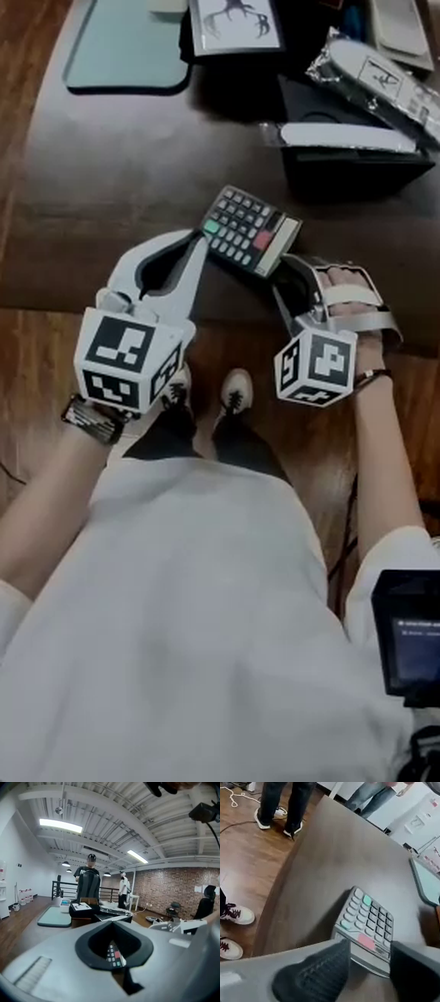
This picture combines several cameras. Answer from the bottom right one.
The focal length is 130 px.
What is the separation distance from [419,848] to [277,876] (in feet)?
9.98

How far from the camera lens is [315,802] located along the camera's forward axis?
1.66m

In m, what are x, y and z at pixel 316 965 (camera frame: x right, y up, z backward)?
(-0.010, -0.046, -0.079)

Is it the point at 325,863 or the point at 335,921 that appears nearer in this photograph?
the point at 335,921

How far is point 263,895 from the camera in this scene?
898mm

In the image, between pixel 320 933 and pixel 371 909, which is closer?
pixel 320 933

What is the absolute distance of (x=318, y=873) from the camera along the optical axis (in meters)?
0.24

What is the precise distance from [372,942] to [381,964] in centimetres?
3.8

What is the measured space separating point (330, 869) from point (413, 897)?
0.28m

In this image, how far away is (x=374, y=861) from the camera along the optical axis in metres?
0.34

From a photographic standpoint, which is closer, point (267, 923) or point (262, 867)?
point (267, 923)

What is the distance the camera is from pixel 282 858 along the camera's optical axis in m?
1.07

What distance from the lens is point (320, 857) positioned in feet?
0.84

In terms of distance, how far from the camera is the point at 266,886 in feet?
3.06

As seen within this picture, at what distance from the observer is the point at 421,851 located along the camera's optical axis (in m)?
2.25

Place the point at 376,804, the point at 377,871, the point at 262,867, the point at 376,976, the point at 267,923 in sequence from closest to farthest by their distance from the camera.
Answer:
the point at 267,923 → the point at 376,976 → the point at 377,871 → the point at 262,867 → the point at 376,804

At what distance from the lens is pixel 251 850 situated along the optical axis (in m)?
0.98

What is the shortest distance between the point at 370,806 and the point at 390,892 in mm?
1866

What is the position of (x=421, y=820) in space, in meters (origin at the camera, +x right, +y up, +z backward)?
(1.476, 1.220, -1.583)

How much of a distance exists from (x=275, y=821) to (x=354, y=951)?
4.640 ft

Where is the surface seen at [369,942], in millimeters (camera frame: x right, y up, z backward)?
(59, -82, -194)

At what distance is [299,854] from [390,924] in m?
0.23

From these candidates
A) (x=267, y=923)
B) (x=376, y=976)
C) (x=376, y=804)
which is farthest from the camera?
(x=376, y=804)
